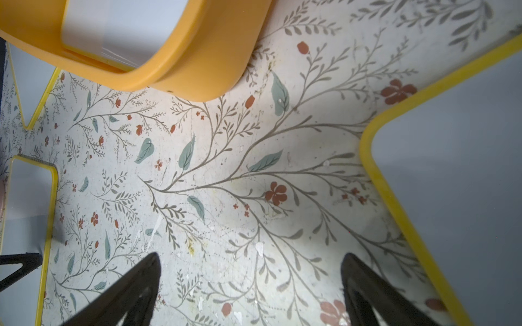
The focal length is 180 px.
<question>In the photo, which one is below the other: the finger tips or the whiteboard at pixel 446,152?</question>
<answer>The finger tips</answer>
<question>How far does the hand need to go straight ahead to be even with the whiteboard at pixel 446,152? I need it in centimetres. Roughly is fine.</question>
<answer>2 centimeters</answer>
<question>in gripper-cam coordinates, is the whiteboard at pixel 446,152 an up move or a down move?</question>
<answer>Up</answer>
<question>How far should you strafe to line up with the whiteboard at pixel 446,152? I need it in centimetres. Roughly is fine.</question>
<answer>Right 10 centimeters</answer>
